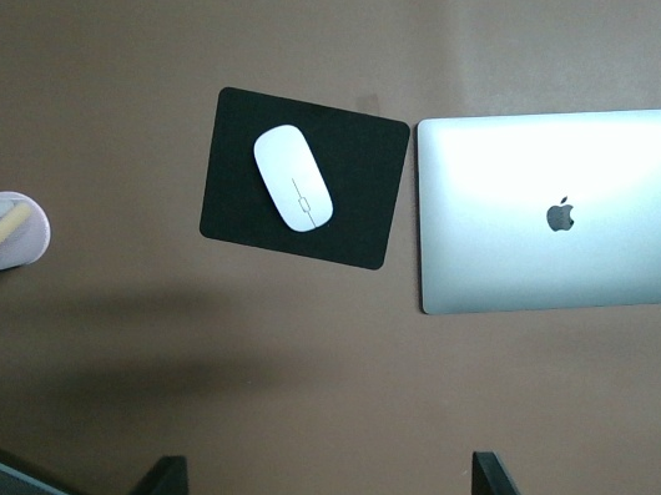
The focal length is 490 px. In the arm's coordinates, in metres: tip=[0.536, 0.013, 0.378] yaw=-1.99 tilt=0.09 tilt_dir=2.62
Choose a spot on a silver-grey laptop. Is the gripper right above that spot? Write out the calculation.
Silver-grey laptop: at (551, 211)
Spot straight below the gripper: (356, 277)
Offset right in the picture ≈ 0.213 m
Offset up in the picture ≈ 0.068 m
Picture right, in the arm's axes = (cos(yaw), sin(yaw)) = (cos(-1.99), sin(-1.99)) = (-0.407, -0.913)
Picture up, in the arm's axes = (-sin(yaw), cos(yaw)) = (0.913, -0.407)
Move = offset right · picture right + offset up · picture up = 0.213 · (-0.407, -0.913) + 0.068 · (0.913, -0.407) = (-0.025, -0.222) m
New position = tip + move = (0.536, 0.013) + (-0.025, -0.222) = (0.511, -0.209) m
Distance to move = √((-0.025)² + (-0.222)²) = 0.223 m
Lined up (within 0.02 m)? 0.223 ≥ 0.02, so no
